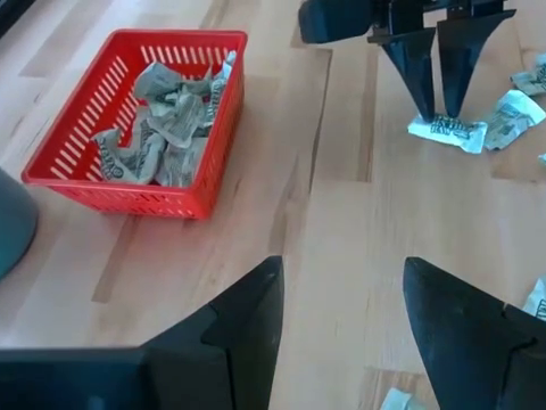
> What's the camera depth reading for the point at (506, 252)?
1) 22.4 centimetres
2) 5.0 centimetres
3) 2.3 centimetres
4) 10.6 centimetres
1
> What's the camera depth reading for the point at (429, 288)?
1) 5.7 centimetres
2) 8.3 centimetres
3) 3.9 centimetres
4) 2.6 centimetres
2
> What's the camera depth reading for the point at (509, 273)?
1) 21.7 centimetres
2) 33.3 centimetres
1
